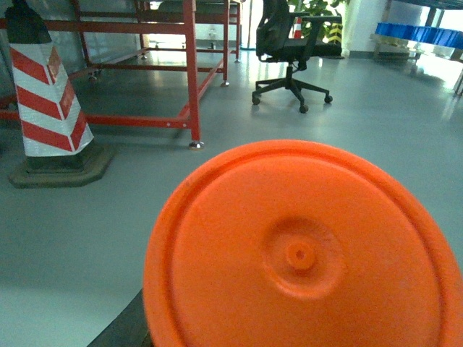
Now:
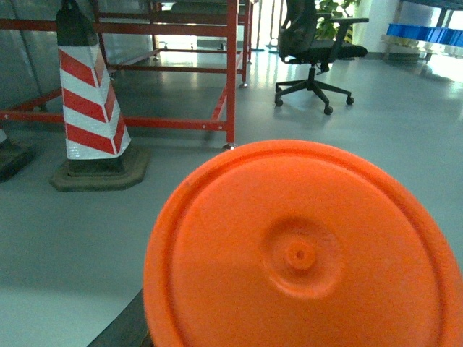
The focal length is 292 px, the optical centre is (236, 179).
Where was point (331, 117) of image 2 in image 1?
[307, 115]
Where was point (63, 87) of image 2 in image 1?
[16, 85]
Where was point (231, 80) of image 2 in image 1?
[192, 79]
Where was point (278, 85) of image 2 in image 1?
[258, 84]
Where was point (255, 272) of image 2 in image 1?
moved
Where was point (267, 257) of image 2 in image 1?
moved
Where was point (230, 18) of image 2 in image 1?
[188, 17]
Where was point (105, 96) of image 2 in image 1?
[60, 93]
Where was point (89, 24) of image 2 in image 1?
[41, 22]
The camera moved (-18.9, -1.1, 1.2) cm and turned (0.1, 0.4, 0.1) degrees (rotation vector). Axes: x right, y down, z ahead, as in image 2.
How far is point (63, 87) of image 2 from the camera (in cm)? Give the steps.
In image 1: (16, 85)
Lens distortion: small
Without the rotation = (16, 85) rotated by (-0.1, -0.4, -0.1) degrees = (13, 85)
Parallax in x = 13 − 63 = -50 px
Pixels from centre = 13 − 236 = -223 px
Depth = (focal length × move right − pixels from centre × move ahead) / parallax = (292 × (-18.9) − (-223) × 1.2) / (-50) = (-5518.8 − (-267.6)) / (-50) = -5251.2 / (-50) = 105.0 cm
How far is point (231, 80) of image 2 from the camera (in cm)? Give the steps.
In image 1: (192, 79)
Lens distortion: small
Without the rotation = (192, 79) rotated by (-0.1, -0.4, -0.1) degrees = (190, 80)
Parallax in x = 190 − 231 = -41 px
Pixels from centre = 190 − 236 = -46 px
Depth = (focal length × move right − pixels from centre × move ahead) / parallax = (292 × (-18.9) − (-46) × 1.2) / (-41) = (-5518.8 − (-55.2)) / (-41) = -5463.6 / (-41) = 133.3 cm
